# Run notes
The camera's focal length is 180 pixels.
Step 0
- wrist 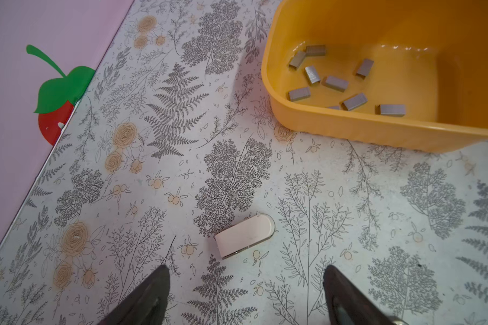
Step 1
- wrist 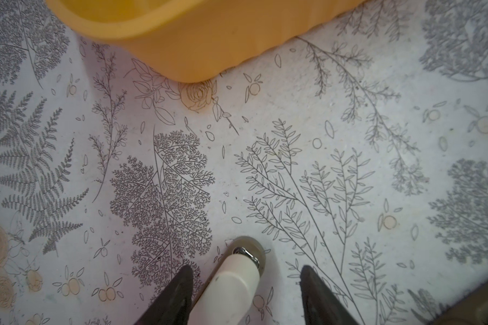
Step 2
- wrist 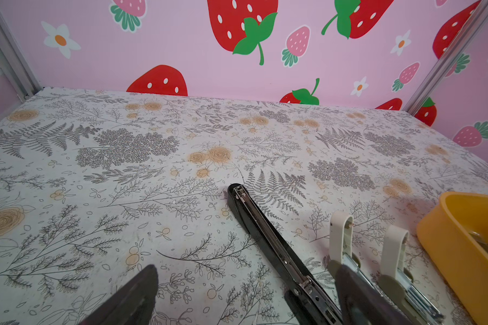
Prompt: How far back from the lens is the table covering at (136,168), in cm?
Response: 29.1 cm

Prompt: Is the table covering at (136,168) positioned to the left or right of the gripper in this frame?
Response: left

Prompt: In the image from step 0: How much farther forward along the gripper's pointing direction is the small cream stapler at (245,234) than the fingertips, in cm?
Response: 7.1 cm

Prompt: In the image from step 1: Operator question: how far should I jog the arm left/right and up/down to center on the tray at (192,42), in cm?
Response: left: 2.4 cm, up: 10.0 cm

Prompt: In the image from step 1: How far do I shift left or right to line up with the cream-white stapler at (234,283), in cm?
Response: left: 0.6 cm

